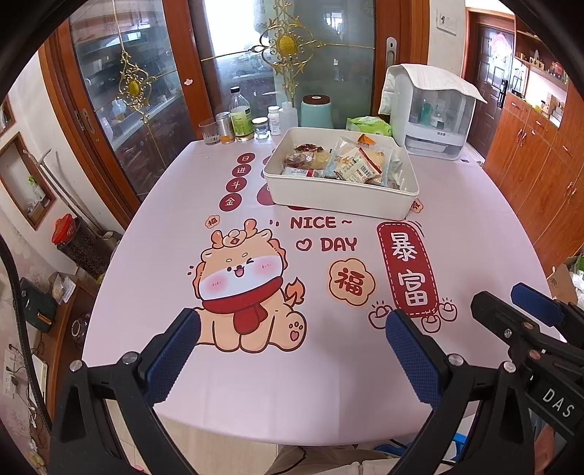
Prompt: Give the depth of the surface at column 324, row 428 relative to the camera. Use metres.
Response: Roughly 0.23 m.

Prompt: Estimate the distance between the camera and the worktop located at column 153, row 278. Use metres.
Response: Roughly 0.40 m.

Prompt: Report the depth value at the surface at column 375, row 95. Use metres.
Response: Roughly 0.62 m.

Prompt: So which is further, the surface at column 237, row 410 or the white tray located at column 339, row 199?
Response: The white tray located at column 339, row 199.

Prompt: Is the surface at column 212, row 419 or the surface at column 139, row 185 the nearer one?
Response: The surface at column 212, row 419.

Prompt: In this picture, how far from the camera is the surface at column 217, row 163? Use metres.
Response: Roughly 0.64 m.

Prompt: Judging from the image, how far is the worktop located at column 153, row 278 from the white tray located at column 339, row 199? Use metres.
Response: Roughly 0.41 m.

Prompt: What's the camera depth reading for the surface at column 254, row 58? Use metres.
Response: Roughly 0.55 m.

